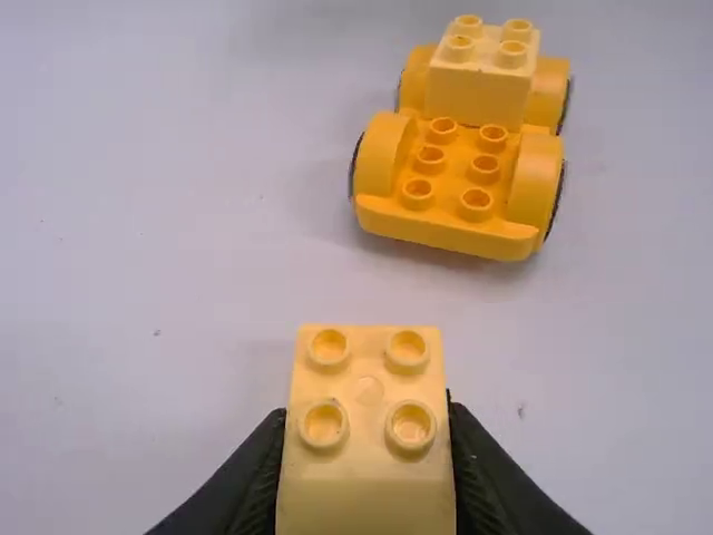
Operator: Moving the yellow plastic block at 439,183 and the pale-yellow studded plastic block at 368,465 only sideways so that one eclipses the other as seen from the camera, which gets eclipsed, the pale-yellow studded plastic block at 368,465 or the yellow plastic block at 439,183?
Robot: The yellow plastic block
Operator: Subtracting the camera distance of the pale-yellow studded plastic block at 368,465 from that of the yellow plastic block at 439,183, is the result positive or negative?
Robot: Positive
